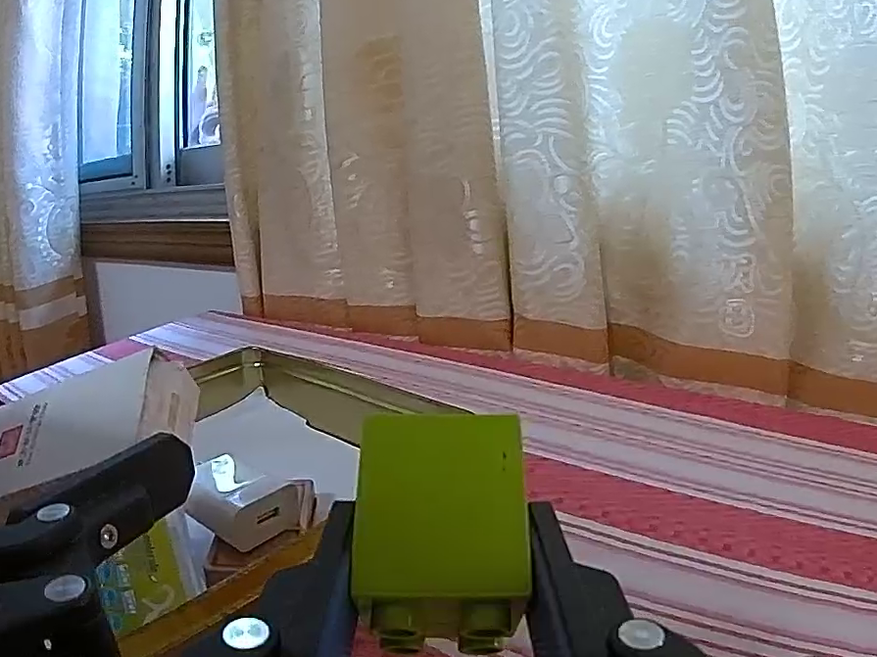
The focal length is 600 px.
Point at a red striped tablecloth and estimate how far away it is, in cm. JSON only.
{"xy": [823, 621], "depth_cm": 21.1}
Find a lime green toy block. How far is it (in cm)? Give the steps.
Position in the image: (441, 523)
Edges: (439, 638), (444, 411)
Span in pixels = sqrt((444 - 439)**2 + (638 - 411)**2) = 227 px
Actual span ~ 4.3 cm
Distance = focal length * actual span / span in pixels = 600 * 4.3 / 227 = 11.4 cm
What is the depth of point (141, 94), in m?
0.828
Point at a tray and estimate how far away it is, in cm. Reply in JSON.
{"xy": [274, 366], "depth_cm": 39.7}
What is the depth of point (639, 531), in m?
0.292
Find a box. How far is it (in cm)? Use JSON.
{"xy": [39, 454], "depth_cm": 13.9}
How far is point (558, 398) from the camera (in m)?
0.458
